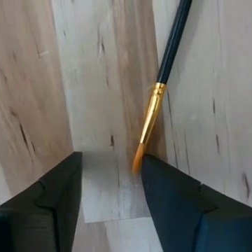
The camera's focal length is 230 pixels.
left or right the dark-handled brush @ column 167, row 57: Right.
